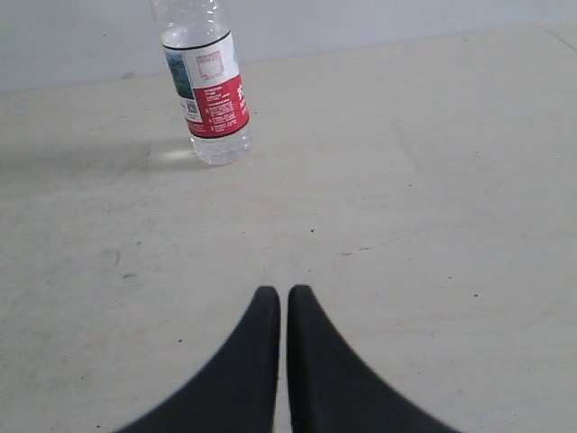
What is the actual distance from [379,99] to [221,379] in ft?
1.587

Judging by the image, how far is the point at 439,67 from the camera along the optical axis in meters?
0.566

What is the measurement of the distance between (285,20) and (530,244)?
17.17 inches

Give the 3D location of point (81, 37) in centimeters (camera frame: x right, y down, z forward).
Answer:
(-28.2, -22.0, 61.6)

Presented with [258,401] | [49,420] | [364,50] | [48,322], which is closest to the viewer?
[258,401]

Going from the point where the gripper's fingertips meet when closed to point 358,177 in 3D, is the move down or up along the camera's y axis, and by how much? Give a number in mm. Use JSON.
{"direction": "up", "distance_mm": 51}

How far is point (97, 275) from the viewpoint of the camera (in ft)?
1.155

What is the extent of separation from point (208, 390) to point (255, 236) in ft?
0.968

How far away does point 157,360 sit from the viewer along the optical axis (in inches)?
11.30

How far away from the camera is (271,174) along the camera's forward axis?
42.9cm

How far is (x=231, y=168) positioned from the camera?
44.7 centimetres

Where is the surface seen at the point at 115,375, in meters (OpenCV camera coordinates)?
(-0.108, 0.112, 0.282)

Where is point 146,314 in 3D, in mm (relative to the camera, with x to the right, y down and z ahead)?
(-100, 82, 316)

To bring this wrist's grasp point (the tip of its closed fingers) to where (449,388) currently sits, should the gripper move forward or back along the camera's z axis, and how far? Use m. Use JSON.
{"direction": "forward", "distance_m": 0.131}

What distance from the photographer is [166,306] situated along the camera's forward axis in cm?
32.0

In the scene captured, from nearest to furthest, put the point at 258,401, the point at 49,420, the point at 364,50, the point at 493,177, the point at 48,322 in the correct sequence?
the point at 258,401 < the point at 49,420 < the point at 48,322 < the point at 493,177 < the point at 364,50

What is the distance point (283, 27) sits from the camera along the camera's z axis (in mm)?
618

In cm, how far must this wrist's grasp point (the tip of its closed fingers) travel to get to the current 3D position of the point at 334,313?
18.7

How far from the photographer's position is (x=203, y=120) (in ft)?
1.308

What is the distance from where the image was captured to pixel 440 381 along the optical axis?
0.836 ft

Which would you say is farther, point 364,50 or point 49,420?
point 364,50

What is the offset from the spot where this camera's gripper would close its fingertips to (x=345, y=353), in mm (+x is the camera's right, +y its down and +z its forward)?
(11, -3, -37)

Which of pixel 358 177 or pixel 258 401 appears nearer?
pixel 258 401

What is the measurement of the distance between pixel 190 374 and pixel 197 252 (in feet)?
0.349

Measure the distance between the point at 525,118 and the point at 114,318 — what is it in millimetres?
421

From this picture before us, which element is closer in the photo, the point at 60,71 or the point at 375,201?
the point at 375,201

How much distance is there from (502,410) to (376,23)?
1.707 feet
